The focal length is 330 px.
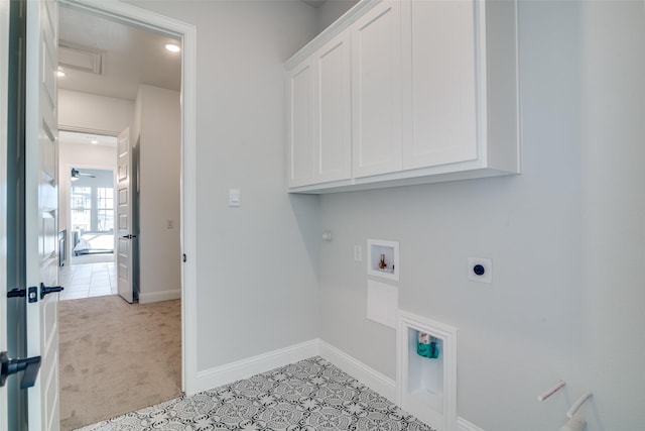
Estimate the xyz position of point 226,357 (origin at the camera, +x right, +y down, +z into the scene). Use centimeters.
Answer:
(-68, 101, 231)

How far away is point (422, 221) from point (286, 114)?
138cm

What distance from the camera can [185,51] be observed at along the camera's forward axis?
2.17 meters

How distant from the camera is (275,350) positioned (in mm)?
2531

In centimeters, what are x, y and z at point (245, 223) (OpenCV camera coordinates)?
(-57, 6, 240)

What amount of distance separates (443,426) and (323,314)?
122cm

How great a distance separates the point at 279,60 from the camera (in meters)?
2.58

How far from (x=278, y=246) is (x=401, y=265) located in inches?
39.3

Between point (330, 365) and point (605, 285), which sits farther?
point (330, 365)

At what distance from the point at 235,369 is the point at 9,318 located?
152 cm

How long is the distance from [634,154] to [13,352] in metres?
2.25

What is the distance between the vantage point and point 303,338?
268cm

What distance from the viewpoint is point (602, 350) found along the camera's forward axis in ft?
3.99

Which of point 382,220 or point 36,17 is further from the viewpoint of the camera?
point 382,220

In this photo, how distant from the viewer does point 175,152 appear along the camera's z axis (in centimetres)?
470

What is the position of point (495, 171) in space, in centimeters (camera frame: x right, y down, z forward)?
(73, -19, 138)

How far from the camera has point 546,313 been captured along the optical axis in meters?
1.36

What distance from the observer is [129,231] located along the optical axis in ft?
14.8

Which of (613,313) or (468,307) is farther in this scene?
(468,307)

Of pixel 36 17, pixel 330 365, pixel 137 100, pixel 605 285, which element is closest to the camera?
pixel 36 17

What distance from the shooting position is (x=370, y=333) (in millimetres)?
2254

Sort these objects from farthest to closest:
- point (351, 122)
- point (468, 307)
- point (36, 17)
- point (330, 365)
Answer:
point (330, 365) → point (351, 122) → point (468, 307) → point (36, 17)

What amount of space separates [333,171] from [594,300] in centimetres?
142
